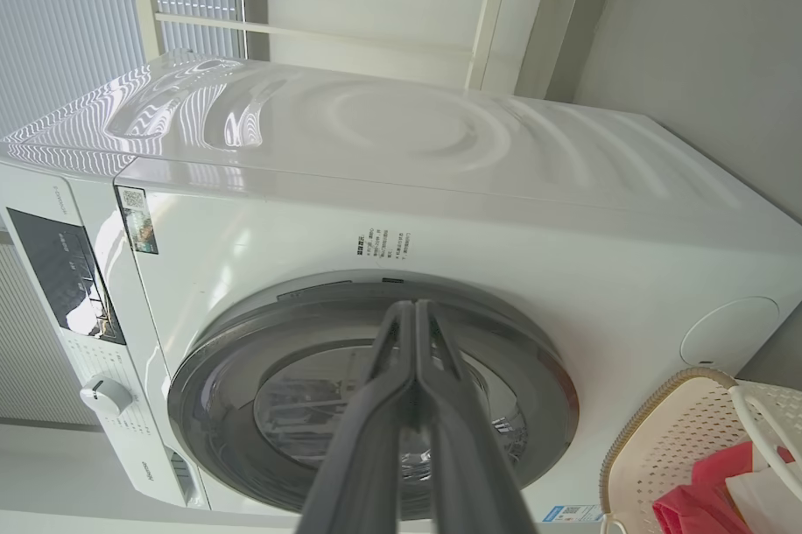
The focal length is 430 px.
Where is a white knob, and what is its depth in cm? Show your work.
Location: (104, 395)
Edges: (87, 382), (122, 409)
Apparent size = √((122 - 87)² + (409 - 382)²) = 44 px
Real size ≈ 5.4 cm
Depth = focal length × real size / apparent size = 430 × 5.4 / 44 = 52.8 cm
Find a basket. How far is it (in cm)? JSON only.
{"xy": [707, 412], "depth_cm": 49.6}
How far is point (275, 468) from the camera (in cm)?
59.9
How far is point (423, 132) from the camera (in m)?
0.538
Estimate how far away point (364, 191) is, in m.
0.398
